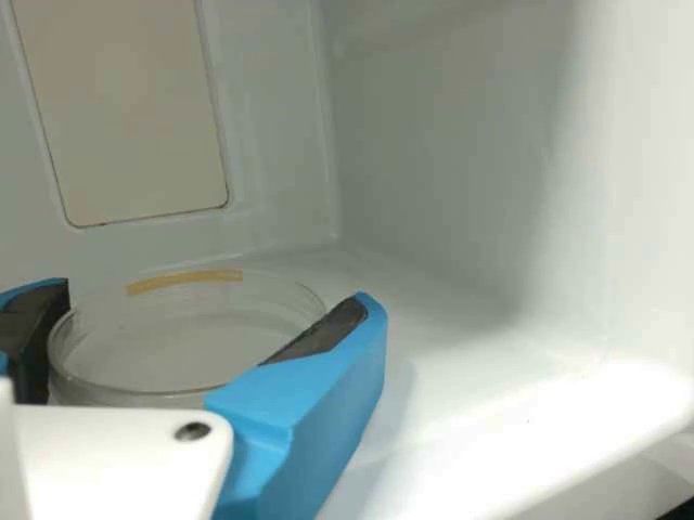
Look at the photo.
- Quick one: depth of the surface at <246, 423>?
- 6.9 centimeters.
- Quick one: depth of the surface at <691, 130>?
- 10.6 centimeters.
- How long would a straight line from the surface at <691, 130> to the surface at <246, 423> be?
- 10.9 centimeters.
